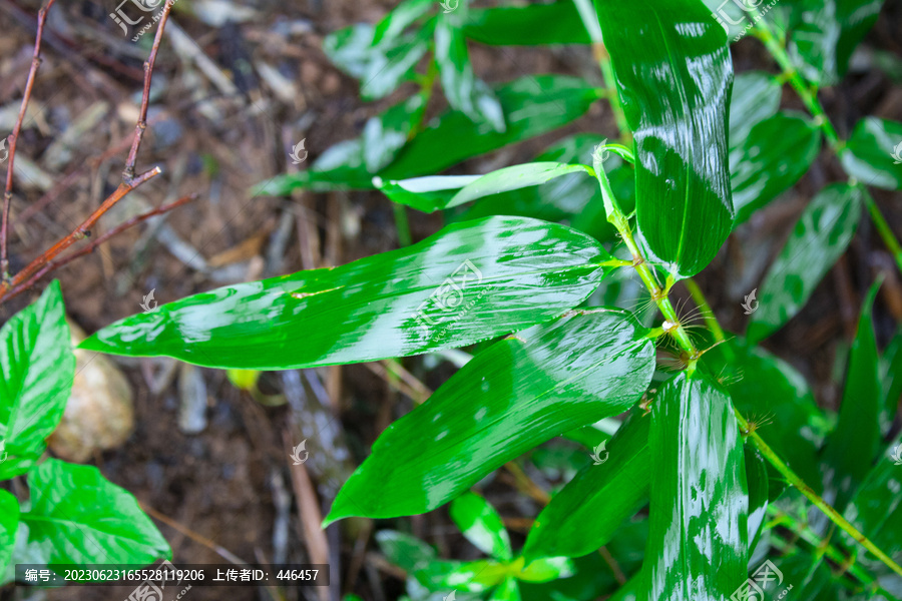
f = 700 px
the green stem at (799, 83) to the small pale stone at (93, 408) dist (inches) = 10.5
